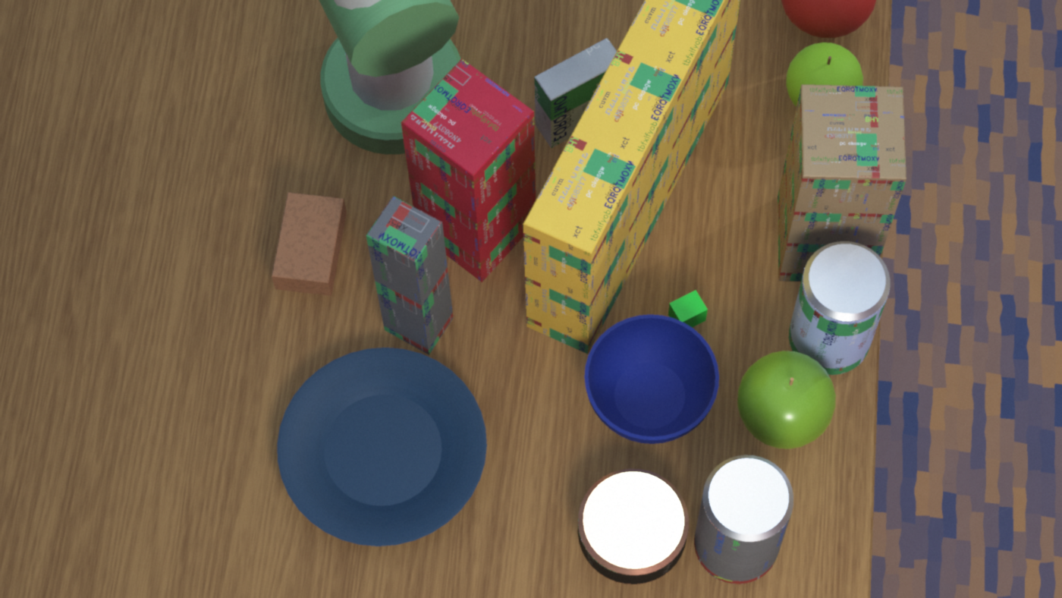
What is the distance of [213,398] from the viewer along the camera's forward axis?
1753 millimetres

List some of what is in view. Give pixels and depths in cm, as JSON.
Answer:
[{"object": "can", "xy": [743, 518], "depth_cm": 158.2}]

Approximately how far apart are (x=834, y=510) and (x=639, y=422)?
0.167 m

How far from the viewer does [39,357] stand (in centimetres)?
176.9

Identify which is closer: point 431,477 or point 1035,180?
point 431,477

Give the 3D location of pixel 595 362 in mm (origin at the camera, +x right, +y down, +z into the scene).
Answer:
(51, 50, 1726)

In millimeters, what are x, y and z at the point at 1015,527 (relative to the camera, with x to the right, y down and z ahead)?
(538, 253, 2425)

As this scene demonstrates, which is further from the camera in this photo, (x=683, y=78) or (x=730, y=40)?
(x=730, y=40)

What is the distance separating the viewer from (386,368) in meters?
1.749

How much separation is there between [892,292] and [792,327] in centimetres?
82.8

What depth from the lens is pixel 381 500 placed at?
67.47 inches

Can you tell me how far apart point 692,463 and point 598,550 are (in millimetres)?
117

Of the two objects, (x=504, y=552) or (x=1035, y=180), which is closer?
(x=504, y=552)

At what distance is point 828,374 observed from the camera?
1.749m

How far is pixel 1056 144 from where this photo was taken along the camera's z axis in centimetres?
260.9

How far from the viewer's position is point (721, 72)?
179.6 cm

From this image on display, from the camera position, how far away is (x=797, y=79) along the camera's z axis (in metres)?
1.806

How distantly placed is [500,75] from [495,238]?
0.186 m
